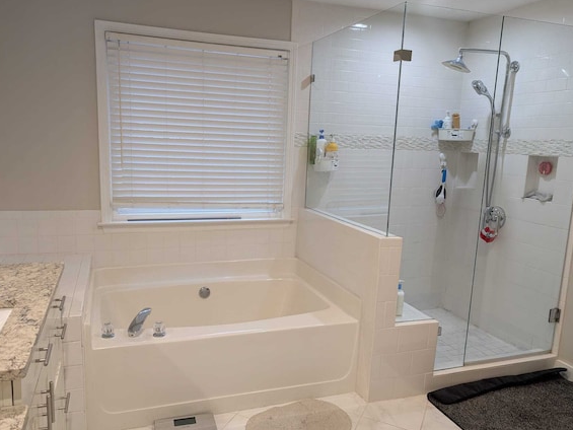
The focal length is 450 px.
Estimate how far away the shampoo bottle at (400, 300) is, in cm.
271.7
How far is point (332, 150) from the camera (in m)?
3.244
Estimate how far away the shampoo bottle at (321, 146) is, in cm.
328.9
